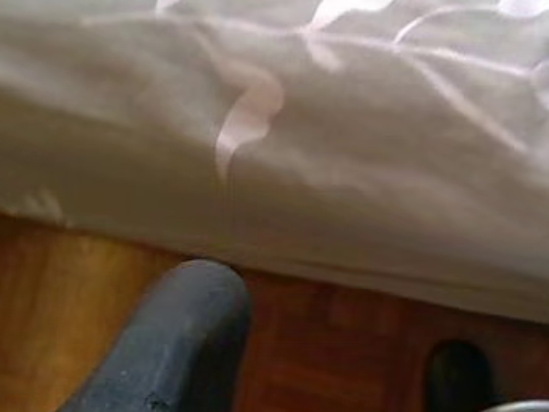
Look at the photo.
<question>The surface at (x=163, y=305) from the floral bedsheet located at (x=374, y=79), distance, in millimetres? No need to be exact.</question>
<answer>198 mm.</answer>
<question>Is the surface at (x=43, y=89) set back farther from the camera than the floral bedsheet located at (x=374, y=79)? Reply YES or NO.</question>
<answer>YES.</answer>
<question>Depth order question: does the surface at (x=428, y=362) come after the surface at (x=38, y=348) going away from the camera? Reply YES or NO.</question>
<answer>NO.</answer>
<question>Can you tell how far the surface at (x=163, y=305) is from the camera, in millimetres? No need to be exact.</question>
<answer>84 mm.</answer>
